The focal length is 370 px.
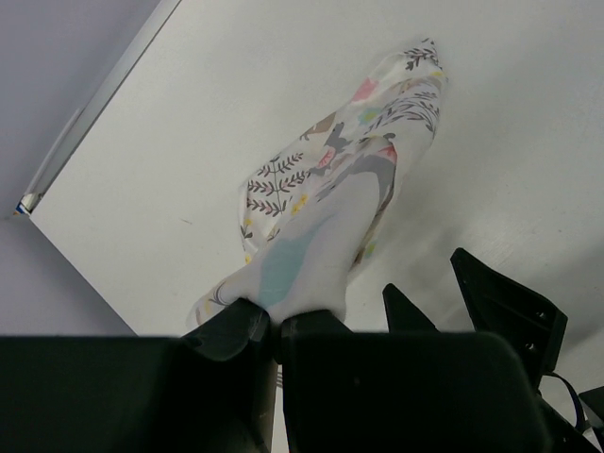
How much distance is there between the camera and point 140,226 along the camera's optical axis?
52.8 cm

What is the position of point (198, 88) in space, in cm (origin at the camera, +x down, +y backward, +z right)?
(-18.5, -47.0, -12.8)

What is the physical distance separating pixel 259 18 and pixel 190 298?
1.243ft

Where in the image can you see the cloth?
[330,208]

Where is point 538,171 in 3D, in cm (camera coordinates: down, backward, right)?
(-6.6, -39.5, 25.9)

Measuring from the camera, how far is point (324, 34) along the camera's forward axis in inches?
16.63

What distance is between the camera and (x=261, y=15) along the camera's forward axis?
436mm

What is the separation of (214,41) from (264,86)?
0.087 meters

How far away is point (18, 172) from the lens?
20.74 inches

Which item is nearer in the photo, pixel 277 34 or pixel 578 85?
pixel 578 85

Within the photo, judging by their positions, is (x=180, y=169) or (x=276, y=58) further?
(x=180, y=169)

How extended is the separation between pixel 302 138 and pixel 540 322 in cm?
30.8

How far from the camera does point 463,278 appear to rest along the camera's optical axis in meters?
0.270

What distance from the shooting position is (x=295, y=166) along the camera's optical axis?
44.6 centimetres

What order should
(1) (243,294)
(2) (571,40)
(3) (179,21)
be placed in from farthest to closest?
1. (3) (179,21)
2. (2) (571,40)
3. (1) (243,294)

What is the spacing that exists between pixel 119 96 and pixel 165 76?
0.076 metres

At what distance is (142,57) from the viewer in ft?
1.584

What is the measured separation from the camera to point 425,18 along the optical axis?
0.394 meters
